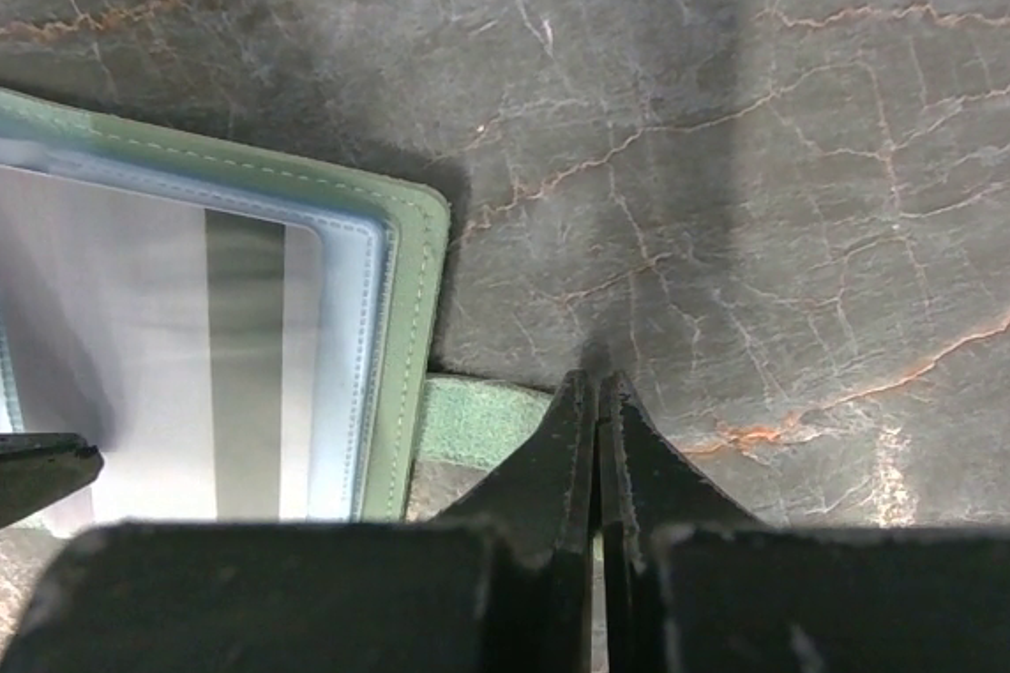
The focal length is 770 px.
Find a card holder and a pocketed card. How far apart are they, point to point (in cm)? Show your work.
Card holder: pixel (52, 200), depth ≈ 12.7 cm
Pocketed card: pixel (156, 288), depth ≈ 13.4 cm
Offset in the image plane ≈ 2.0 cm
Depth offset = 13.4 - 12.7 = 0.7 cm
Distance = √(offset in the image plane² + depth offset²) = √(2.0² + 0.7²) = 2.1 cm
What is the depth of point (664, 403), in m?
0.160
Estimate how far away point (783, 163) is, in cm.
13.4
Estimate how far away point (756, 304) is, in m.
0.148
